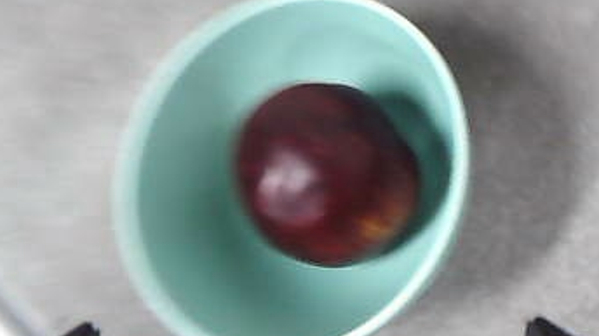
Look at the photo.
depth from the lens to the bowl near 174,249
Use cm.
26.9
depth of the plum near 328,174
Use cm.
23.0
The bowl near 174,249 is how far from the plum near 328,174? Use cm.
7.0
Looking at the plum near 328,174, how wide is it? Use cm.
5.4
